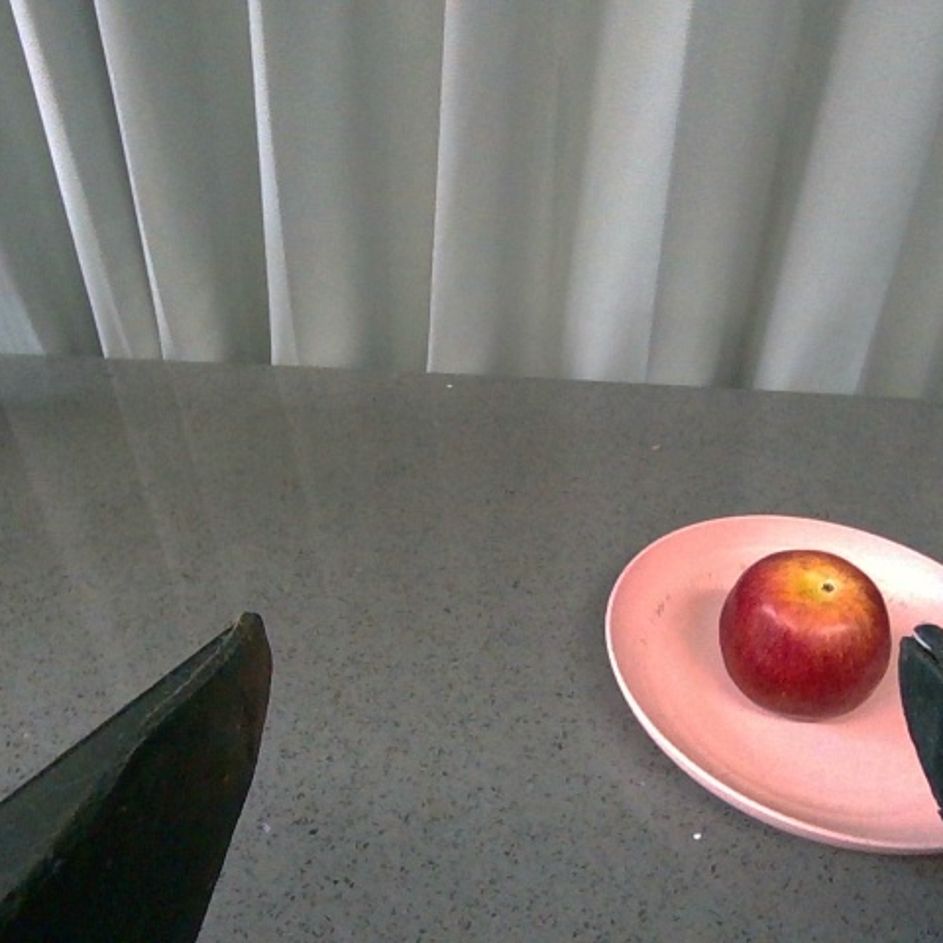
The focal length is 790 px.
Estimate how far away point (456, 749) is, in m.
0.374
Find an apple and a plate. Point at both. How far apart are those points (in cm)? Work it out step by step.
Apple: at (806, 623), depth: about 35.8 cm
Plate: at (775, 776), depth: about 35.8 cm
Offset across the image: about 7.2 cm
Depth offset = 35.8 - 35.8 = 0.0 cm
Straight-line distance = sqrt(offset across the image^2 + depth offset^2) = sqrt(7.2^2 + 0.0^2) = 7.2 cm
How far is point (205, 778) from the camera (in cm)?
8.3
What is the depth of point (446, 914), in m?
0.305
